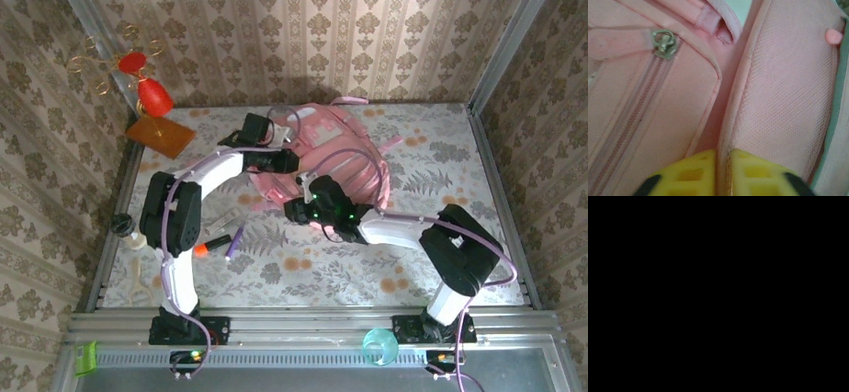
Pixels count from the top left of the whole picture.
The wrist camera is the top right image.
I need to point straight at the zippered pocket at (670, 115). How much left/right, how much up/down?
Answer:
Slide 1.2 in to the left and 0.9 in up.
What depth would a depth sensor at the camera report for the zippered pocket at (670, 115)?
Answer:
3.6 in from the camera.
